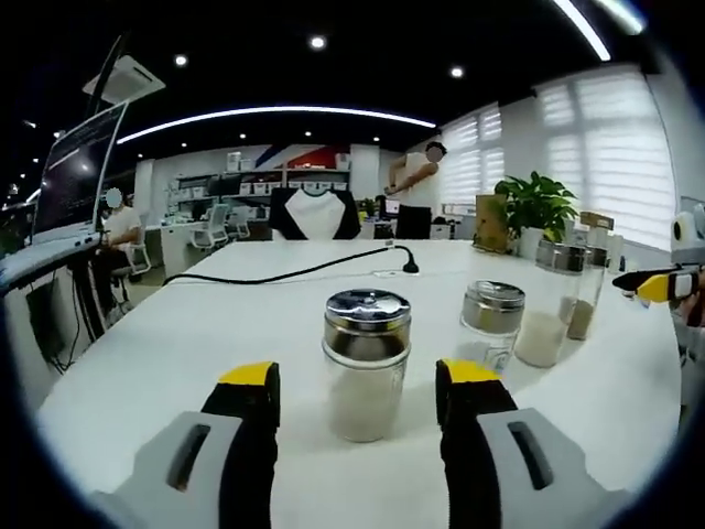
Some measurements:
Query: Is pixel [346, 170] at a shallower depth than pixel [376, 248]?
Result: No.
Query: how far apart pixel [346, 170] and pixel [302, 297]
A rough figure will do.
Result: roughly 4.9 m
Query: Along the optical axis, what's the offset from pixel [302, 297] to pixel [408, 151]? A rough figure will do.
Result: Around 4.9 m deeper.
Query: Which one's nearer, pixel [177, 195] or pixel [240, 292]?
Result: Closer: pixel [240, 292]
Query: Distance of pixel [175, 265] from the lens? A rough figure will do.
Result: The camera is 2.4 m from pixel [175, 265].
